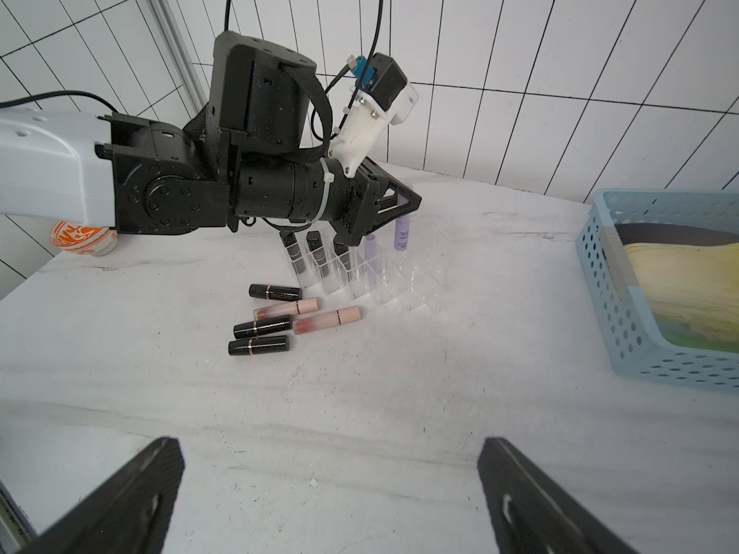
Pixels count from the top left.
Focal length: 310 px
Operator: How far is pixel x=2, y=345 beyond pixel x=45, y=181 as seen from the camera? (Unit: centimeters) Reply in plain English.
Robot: From the camera, pixel x=2, y=345 is more distant than pixel x=45, y=181 by 26 cm.
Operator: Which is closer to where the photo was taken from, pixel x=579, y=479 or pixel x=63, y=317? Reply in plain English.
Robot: Comparing pixel x=579, y=479 with pixel x=63, y=317, the nearer to the camera is pixel x=579, y=479.
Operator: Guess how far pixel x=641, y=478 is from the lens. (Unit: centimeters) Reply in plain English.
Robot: Pixel x=641, y=478 lies at roughly 32 cm from the camera.
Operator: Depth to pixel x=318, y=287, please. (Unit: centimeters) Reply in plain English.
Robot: The distance between the lens and pixel x=318, y=287 is 47 cm.
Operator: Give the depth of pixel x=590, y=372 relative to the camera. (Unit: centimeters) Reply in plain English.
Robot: The distance from the camera to pixel x=590, y=372 is 38 cm.
